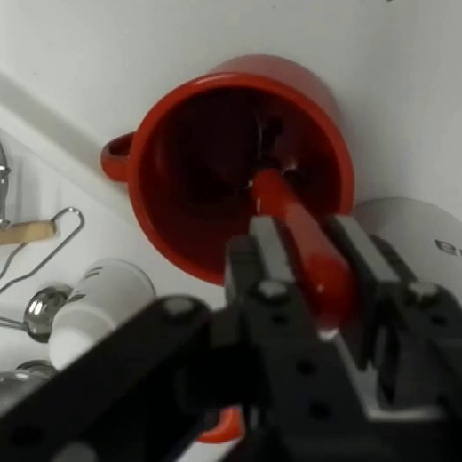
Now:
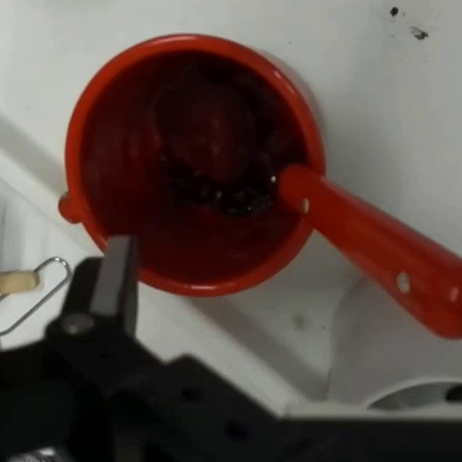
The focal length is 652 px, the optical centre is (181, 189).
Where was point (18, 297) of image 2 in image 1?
[37, 244]
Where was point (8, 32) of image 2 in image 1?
[13, 4]
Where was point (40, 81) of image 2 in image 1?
[46, 49]
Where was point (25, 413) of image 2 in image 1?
on the gripper
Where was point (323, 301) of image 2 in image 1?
hidden
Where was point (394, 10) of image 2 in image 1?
out of view
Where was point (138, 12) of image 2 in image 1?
out of view
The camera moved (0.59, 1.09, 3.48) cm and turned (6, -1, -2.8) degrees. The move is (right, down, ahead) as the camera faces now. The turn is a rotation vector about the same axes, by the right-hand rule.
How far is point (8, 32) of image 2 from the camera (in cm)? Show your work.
Same point in image 1: (13, 4)
Lens distortion: small
Corrected for the turn = (13, 4) rotated by (-6, 1, 2.8) degrees = (36, 69)
Shift in y = 69 - 32 = 37 px
Pixels from centre = 69 - 189 = -120 px
Depth = (focal length * move down - pixels from centre * move ahead) / shift = (652 * 1.09 - (-120) * 3.48) / 37 = (710.68 - (-417.6)) / 37 = 1128.28 / 37 = 30.5 cm
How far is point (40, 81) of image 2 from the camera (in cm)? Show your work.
Same point in image 1: (46, 49)
Lens distortion: small
Corrected for the turn = (46, 49) rotated by (-6, 1, 2.8) degrees = (65, 113)
Shift in y = 113 - 81 = 32 px
Pixels from centre = 113 - 189 = -76 px
Depth = (focal length * move down - pixels from centre * move ahead) / shift = (652 * 1.09 - (-76) * 3.48) / 32 = (710.68 - (-264.48)) / 32 = 975.16 / 32 = 30.5 cm
